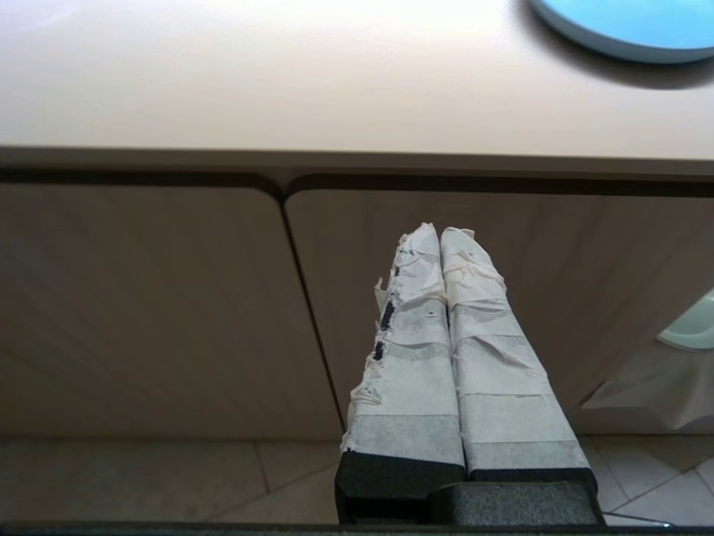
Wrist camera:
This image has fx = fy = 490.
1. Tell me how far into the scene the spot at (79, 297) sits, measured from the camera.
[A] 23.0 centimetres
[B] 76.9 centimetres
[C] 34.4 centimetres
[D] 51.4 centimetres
[D] 51.4 centimetres
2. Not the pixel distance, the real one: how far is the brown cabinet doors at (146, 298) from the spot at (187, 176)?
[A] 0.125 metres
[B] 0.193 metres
[B] 0.193 metres
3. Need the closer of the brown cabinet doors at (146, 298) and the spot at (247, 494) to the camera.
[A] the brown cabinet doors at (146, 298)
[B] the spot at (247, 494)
[A] the brown cabinet doors at (146, 298)
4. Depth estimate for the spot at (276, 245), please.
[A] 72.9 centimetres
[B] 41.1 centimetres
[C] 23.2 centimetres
[B] 41.1 centimetres
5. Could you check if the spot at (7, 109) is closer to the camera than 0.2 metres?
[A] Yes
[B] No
[B] No
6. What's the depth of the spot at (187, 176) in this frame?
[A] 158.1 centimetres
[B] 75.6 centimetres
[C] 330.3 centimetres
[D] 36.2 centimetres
[D] 36.2 centimetres
